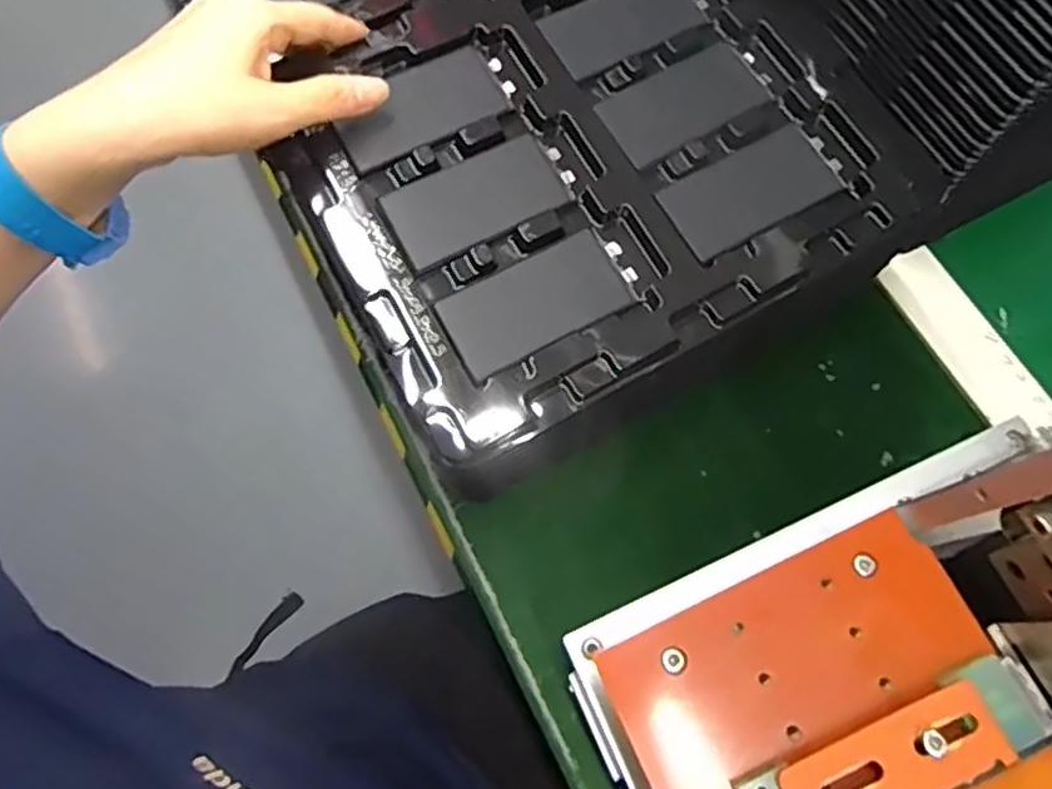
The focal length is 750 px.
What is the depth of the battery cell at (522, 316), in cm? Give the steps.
Opposite edges: (452, 343), (612, 260)
Real size ≈ 8.3 cm
Size in pixels = √((612 - 452)² + (343 - 260)²) = 180 px
Distance = focal length × real size / size in pixels = 750 × 8.3 / 180 = 34.6 cm
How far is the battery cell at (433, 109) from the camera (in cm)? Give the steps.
Opposite edges: (342, 140), (492, 74)
Real size ≈ 8.1 cm
Size in pixels = √((492 - 342)² + (140 - 74)²) = 164 px
Distance = focal length × real size / size in pixels = 750 × 8.1 / 164 = 37.0 cm
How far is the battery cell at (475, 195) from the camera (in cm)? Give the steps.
Opposite edges: (396, 238), (551, 163)
Real size ≈ 8.3 cm
Size in pixels = √((551 - 396)² + (238 - 163)²) = 172 px
Distance = focal length × real size / size in pixels = 750 × 8.3 / 172 = 36.2 cm
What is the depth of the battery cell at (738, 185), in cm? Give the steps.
Opposite edges: (678, 230), (819, 153)
Real size ≈ 7.8 cm
Size in pixels = √((819 - 678)² + (230 - 153)²) = 161 px
Distance = focal length × real size / size in pixels = 750 × 7.8 / 161 = 36.3 cm
